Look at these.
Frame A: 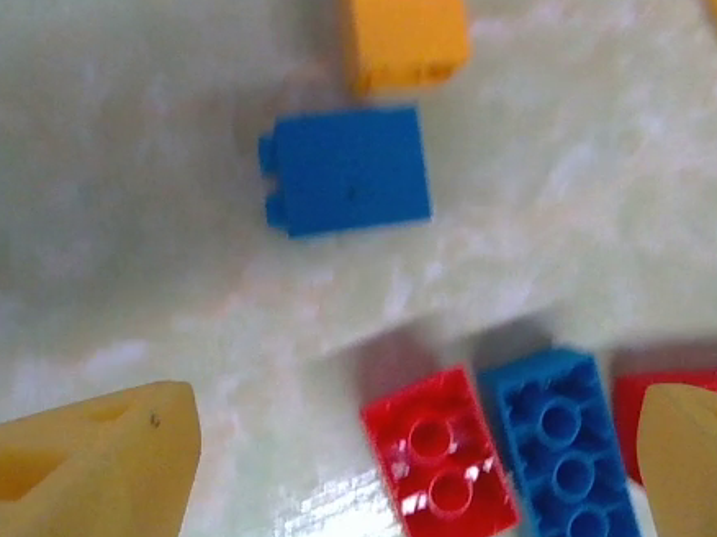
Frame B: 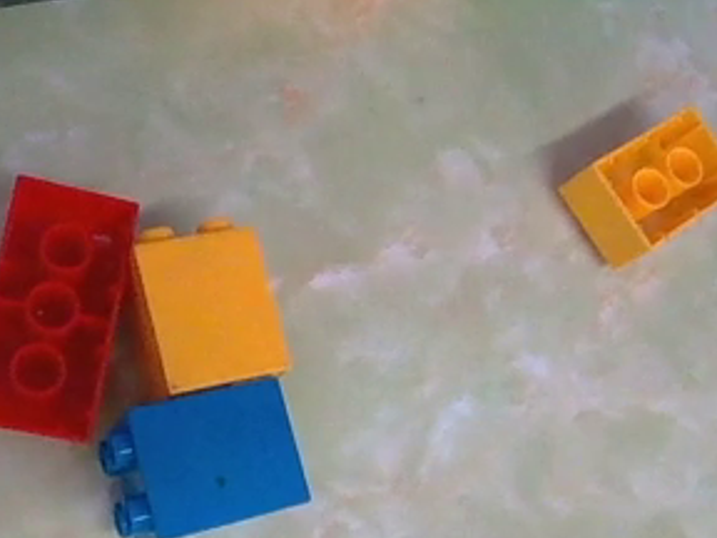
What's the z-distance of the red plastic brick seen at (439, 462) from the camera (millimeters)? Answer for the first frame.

The camera is 180 mm from the red plastic brick seen at (439, 462).

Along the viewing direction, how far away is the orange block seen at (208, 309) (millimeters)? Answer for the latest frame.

It's 242 mm away.

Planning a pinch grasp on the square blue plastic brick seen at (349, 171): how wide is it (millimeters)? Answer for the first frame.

Approximately 41 mm.

